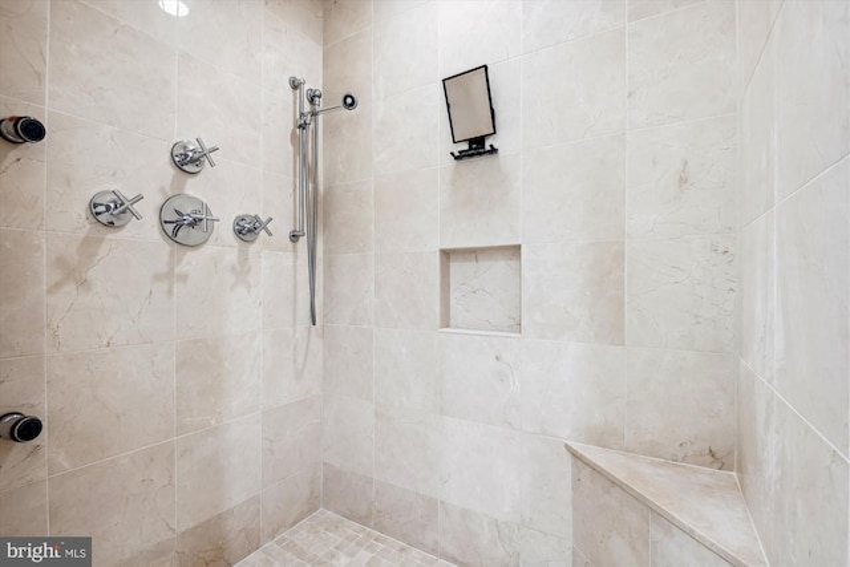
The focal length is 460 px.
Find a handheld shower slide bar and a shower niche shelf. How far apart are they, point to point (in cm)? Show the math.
Handheld shower slide bar: at (306, 170), depth ≈ 170.6 cm
Shower niche shelf: at (481, 290), depth ≈ 156.6 cm
Offset across the image ≈ 76.8 cm
Depth offset = 170.6 - 156.6 = 14.0 cm
Total distance = √(offset across the image² + depth offset²) = √(76.8² + 14.0²) = 78.1 cm
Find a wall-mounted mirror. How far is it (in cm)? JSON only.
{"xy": [470, 110], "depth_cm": 144.6}
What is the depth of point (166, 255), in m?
1.357
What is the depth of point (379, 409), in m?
1.692
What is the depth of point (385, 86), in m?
1.677
